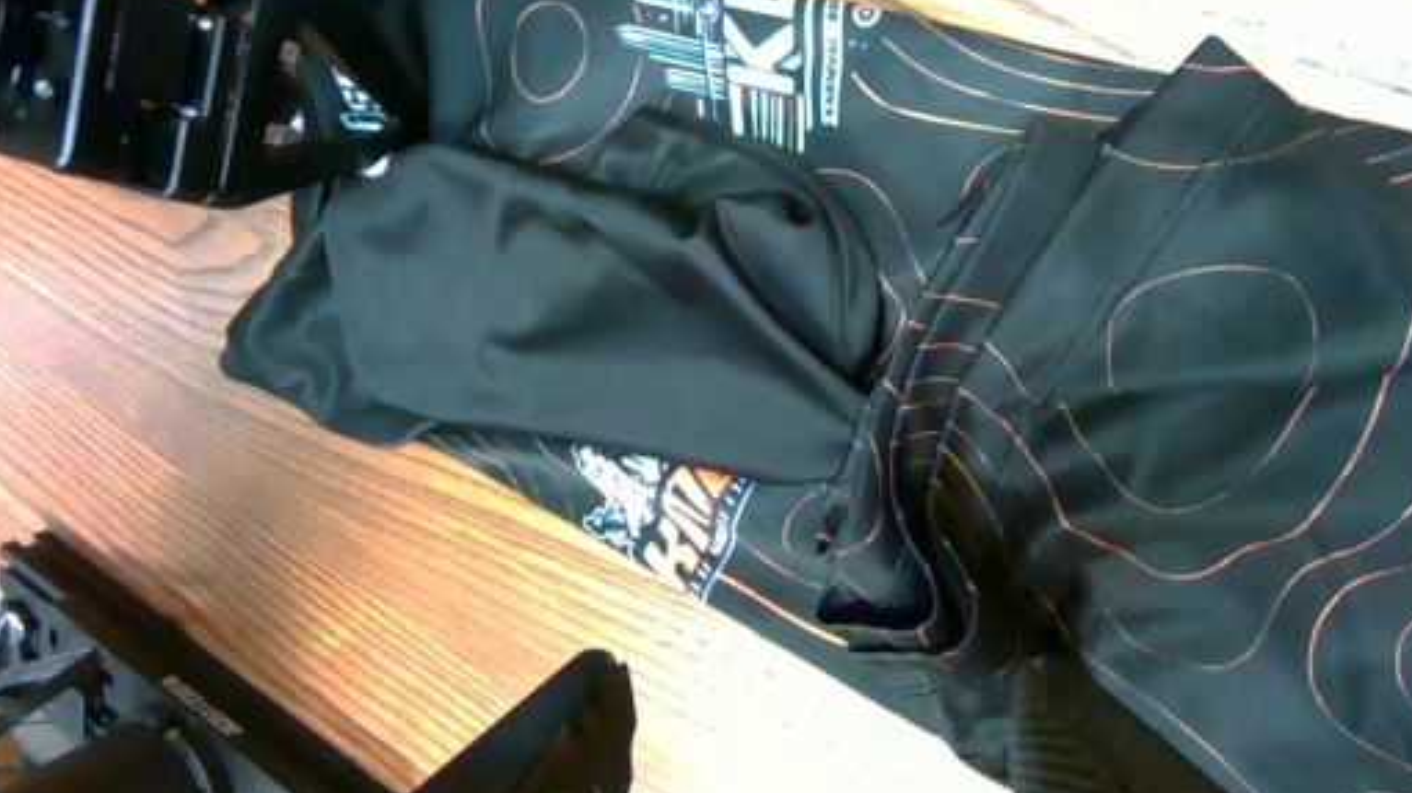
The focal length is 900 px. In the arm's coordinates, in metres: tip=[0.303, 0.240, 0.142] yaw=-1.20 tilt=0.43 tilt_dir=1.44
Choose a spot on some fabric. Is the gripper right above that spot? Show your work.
Fabric: pixel (1137, 374)
Going straight down, the gripper lands at: (1031, 399)
Offset right in the picture ≈ 0.024 m
Offset up in the picture ≈ 0.008 m
Picture right, in the arm's axes = (cos(yaw), sin(yaw)) = (cos(-1.20), sin(-1.20)) = (0.362, -0.932)
Picture up, in the arm's axes = (-sin(yaw), cos(yaw)) = (0.932, 0.362)
Move = offset right × picture right + offset up × picture up = 0.024 × (0.362, -0.932) + 0.008 × (0.932, 0.362) = (0.016, -0.019) m
New position = tip + move = (0.303, 0.240) + (0.016, -0.019) = (0.319, 0.221) m
Distance to move = √(0.016² + (-0.019)²) = 0.025 m
Lined up (within 0.02 m)? 0.025 ≥ 0.02, so no
